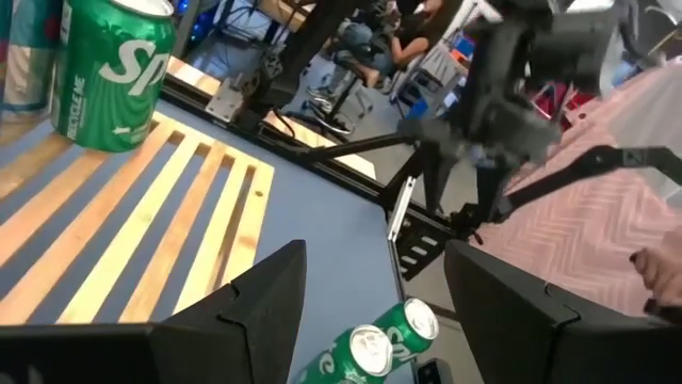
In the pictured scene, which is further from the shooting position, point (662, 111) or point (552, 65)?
point (662, 111)

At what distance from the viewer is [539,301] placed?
0.066 meters

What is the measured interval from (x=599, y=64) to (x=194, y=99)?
689 millimetres

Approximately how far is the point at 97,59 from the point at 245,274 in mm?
223

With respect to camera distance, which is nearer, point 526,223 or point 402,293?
point 402,293

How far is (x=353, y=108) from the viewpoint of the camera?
12.337ft

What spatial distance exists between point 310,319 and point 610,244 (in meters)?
1.826

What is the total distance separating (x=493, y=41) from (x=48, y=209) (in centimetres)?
41.9

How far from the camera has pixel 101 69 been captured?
0.224 m

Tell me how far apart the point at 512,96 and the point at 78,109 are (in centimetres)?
38.9

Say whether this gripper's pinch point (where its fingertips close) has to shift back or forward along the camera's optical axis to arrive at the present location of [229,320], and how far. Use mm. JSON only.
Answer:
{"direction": "back", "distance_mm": 51}

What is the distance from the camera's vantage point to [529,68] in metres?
0.371

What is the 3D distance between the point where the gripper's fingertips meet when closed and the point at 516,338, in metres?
0.048

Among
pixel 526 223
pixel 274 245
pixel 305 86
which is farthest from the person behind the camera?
pixel 305 86

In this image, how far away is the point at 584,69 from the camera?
33.0cm

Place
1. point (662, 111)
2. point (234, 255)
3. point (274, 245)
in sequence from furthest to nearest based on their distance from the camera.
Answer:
point (662, 111) > point (274, 245) > point (234, 255)

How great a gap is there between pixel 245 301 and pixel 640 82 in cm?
243.0

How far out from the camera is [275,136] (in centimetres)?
78.4

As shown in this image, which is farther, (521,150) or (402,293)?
(402,293)

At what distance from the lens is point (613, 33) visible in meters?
0.314

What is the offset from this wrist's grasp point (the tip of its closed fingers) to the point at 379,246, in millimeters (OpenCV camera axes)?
(67, 93, 639)

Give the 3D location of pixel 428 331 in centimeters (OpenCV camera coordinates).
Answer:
(10.6, 17.0, 42.9)

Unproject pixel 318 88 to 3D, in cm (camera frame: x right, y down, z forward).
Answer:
(-27.6, -112.4, 361.6)

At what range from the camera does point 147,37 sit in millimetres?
225

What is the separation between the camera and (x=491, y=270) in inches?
3.22

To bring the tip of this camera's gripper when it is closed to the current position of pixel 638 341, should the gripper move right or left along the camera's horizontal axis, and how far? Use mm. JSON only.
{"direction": "right", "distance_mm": 28}

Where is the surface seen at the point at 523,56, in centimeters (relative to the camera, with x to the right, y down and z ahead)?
(19.2, -14.9, 36.5)
